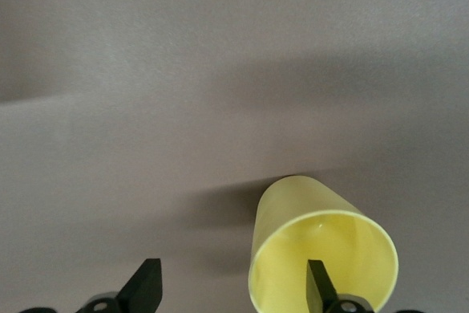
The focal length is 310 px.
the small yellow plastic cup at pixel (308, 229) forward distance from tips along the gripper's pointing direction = 0.07 m
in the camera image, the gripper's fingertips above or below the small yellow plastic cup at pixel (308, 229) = below
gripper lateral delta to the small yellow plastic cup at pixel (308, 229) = right 0.05 m
